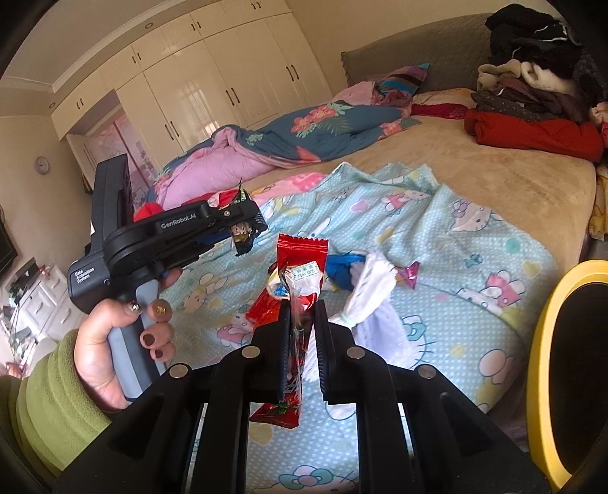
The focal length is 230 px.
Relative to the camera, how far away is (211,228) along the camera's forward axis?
182mm

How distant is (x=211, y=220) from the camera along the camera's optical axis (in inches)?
6.52

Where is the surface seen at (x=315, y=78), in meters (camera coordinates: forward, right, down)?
(2.414, 0.173, -2.209)

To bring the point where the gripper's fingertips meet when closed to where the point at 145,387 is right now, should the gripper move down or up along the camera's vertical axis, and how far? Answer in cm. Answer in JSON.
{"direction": "down", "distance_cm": 6.6}

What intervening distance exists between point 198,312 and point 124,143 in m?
3.61

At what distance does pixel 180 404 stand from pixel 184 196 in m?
1.24

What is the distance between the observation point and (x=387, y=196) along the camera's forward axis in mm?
425

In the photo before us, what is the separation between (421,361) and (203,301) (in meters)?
0.37

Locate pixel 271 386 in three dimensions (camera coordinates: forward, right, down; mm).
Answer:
(64, -10, 43)

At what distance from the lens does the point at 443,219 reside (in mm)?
317

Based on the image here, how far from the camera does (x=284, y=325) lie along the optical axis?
0.10 metres

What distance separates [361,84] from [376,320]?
152.8cm

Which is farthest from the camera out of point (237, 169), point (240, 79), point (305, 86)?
point (305, 86)

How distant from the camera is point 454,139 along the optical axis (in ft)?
1.98

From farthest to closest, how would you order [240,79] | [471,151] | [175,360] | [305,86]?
[305,86] > [240,79] > [471,151] > [175,360]

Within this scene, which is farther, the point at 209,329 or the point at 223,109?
the point at 223,109

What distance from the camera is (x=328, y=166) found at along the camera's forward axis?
0.82 metres

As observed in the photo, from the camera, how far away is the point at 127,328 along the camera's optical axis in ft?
0.43

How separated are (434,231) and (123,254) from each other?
366 mm

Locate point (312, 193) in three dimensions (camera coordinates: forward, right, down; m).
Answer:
(0.530, 0.022, -0.129)

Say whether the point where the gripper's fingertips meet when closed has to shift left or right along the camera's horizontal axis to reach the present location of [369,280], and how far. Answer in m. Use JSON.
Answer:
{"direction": "right", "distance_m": 0.059}

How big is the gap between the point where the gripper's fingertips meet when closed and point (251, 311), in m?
0.21

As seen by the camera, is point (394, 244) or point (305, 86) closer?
point (394, 244)

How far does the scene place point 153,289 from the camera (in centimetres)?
15.3

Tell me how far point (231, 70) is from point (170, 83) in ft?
2.41

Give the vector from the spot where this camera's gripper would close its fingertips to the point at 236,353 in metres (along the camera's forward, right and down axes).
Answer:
(-0.053, -0.025, 0.001)

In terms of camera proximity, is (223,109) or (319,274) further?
(223,109)
